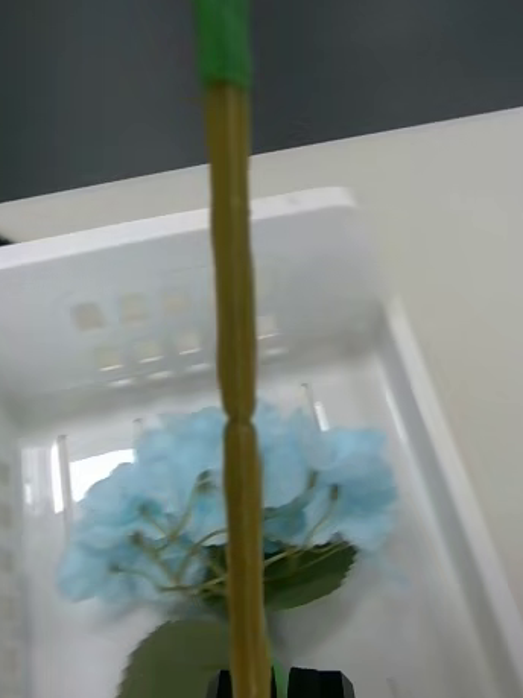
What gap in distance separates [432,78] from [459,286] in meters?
0.217

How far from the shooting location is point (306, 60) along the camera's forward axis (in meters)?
0.560

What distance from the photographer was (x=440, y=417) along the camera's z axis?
340 mm

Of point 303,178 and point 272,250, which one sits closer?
point 272,250

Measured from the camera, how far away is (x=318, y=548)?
0.955ft

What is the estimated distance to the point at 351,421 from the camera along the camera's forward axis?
1.231ft

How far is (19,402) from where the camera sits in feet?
1.222

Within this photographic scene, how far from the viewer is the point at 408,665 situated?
30.4 cm

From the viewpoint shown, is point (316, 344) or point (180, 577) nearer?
point (180, 577)

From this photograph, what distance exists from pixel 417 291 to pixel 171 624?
0.277m

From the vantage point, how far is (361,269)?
35.6 cm

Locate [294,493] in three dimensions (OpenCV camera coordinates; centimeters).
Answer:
(1.6, 7.0, 28.3)

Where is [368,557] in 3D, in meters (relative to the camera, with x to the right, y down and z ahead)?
(0.061, 0.119, 0.330)

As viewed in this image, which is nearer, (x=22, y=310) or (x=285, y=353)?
(x=22, y=310)

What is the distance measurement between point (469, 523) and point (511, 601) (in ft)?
0.141

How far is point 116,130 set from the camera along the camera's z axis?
529mm

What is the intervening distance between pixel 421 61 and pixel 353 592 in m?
0.462

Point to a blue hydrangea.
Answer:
(186, 469)
